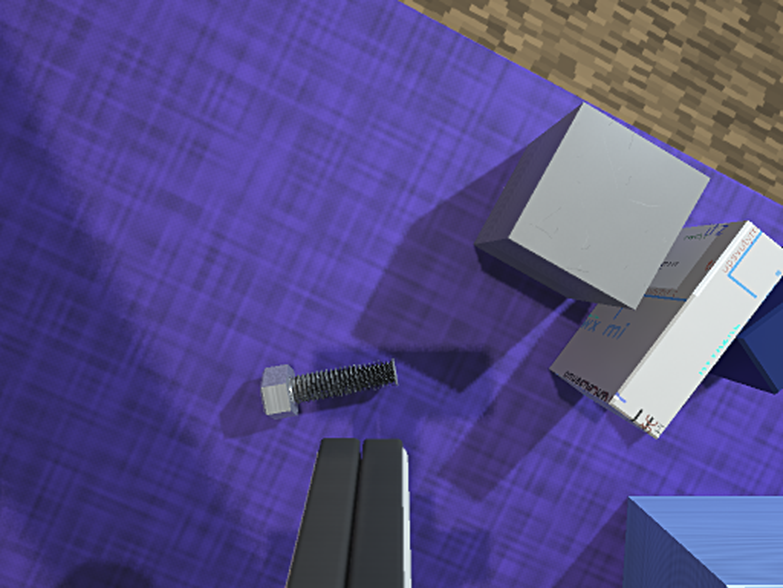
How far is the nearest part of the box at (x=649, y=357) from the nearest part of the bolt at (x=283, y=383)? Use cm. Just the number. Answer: 6.6
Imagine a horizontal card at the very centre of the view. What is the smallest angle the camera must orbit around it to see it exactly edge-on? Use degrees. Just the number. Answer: 85
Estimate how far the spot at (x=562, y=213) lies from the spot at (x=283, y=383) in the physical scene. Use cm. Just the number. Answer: 11.6
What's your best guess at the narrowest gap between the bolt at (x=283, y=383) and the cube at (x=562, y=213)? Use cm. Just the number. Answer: 5.8
